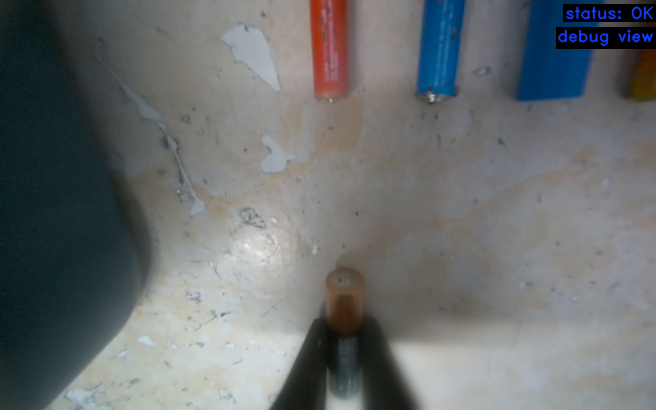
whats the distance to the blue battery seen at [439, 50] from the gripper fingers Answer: Approximately 97mm
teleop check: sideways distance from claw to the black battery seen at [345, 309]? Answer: Right 3mm
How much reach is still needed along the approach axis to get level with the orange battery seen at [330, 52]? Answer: Approximately 5mm
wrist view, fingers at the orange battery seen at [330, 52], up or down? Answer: Up
